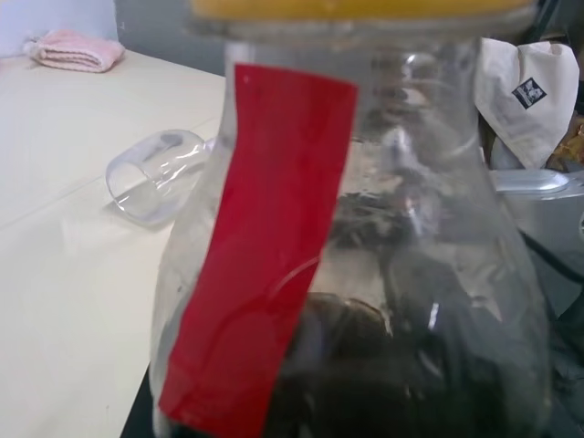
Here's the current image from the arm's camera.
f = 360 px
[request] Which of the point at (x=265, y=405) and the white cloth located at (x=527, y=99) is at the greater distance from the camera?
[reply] The white cloth located at (x=527, y=99).
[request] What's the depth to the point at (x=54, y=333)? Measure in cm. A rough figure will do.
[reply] 21 centimeters.
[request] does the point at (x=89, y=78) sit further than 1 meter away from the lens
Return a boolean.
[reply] False
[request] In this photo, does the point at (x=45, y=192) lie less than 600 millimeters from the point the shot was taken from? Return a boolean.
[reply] True
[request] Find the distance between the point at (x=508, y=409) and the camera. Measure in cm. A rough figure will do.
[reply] 7 centimeters.
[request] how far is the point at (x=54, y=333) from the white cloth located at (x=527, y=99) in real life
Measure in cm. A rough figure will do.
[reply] 101 centimeters.
